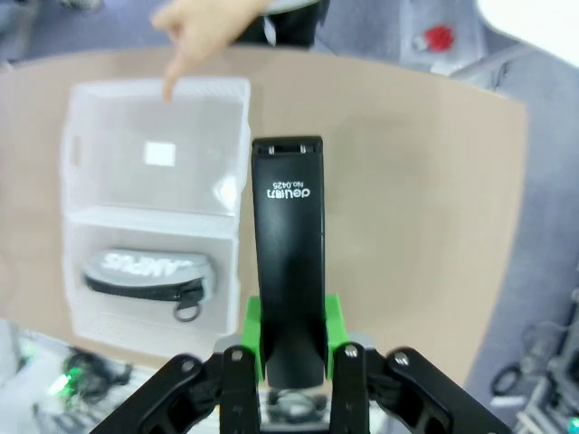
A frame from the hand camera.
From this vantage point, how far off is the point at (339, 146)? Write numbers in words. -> Forty-nine centimetres
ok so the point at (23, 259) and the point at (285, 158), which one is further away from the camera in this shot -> The point at (23, 259)
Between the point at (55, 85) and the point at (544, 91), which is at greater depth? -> The point at (544, 91)
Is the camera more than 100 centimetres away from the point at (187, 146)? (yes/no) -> No
